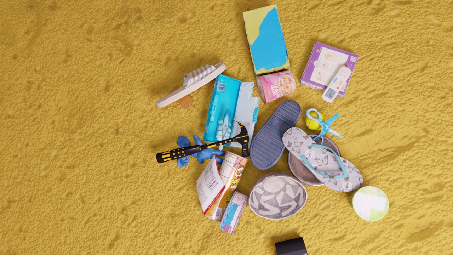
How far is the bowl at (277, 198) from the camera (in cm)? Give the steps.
Opposite edges: (248, 195), (307, 195)
True span ≈ 18.3 cm
Span in pixels = 307 - 248 = 59 px
Focal length ≈ 320 px
Distance = focal length * true span / span in pixels = 320 * 18.3 / 59 = 99.3 cm
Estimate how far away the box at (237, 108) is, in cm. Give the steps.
Opposite edges: (222, 74), (209, 142)
True span ≈ 23.0 cm
Span in pixels = sqrt((222 - 209)^2 + (142 - 74)^2) = 69 px
Distance = focal length * true span / span in pixels = 320 * 23.0 / 69 = 106.7 cm
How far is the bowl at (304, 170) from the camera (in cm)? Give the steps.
Opposite edges: (291, 172), (339, 150)
True span ≈ 16.7 cm
Span in pixels = sqrt((339 - 291)^2 + (172 - 150)^2) = 53 px
Distance = focal length * true span / span in pixels = 320 * 16.7 / 53 = 100.8 cm
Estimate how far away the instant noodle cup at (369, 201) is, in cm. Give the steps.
Opposite edges: (349, 201), (388, 201)
True span ≈ 11.7 cm
Span in pixels = 388 - 349 = 39 px
Distance = focal length * true span / span in pixels = 320 * 11.7 / 39 = 96.0 cm
